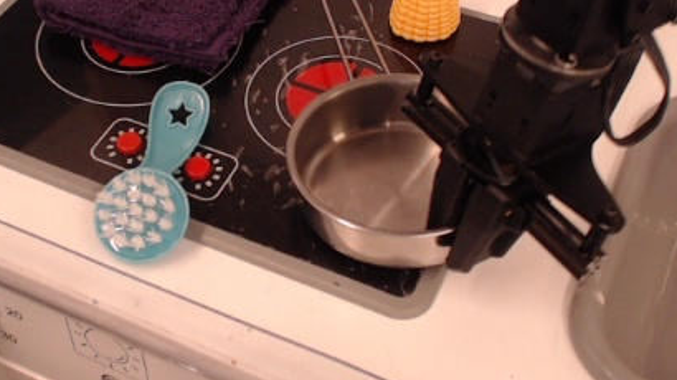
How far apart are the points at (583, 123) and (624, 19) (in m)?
0.059
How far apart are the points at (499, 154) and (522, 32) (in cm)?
4.9
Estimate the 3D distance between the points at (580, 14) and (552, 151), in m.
0.064
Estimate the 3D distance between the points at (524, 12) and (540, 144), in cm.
5.0
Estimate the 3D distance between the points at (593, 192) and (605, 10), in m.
0.068
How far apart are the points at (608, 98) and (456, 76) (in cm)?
5.8
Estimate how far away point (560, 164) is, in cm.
36.0
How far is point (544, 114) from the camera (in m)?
0.343
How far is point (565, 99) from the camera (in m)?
0.345
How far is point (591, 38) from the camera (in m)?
0.327
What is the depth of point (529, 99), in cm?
34.5
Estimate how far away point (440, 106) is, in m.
0.402
